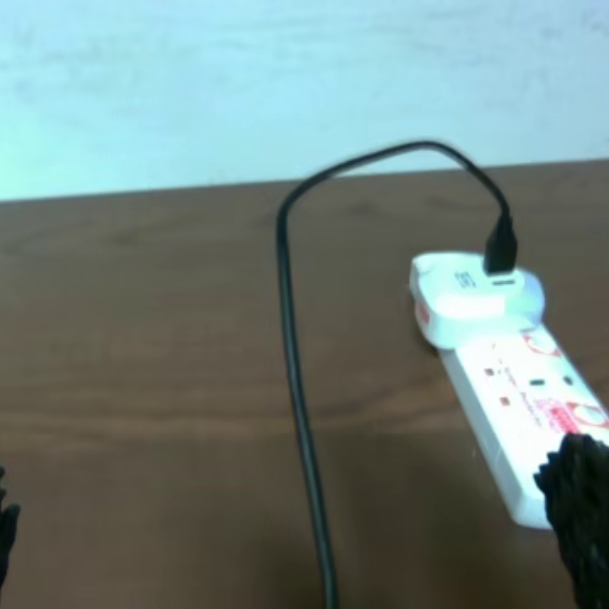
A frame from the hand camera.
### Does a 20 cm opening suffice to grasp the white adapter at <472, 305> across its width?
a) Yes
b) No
a) Yes

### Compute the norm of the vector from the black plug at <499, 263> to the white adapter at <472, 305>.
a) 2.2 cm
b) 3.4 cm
b) 3.4 cm

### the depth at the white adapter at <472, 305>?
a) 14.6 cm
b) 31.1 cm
b) 31.1 cm

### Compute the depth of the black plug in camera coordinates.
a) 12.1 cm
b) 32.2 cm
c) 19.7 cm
b) 32.2 cm

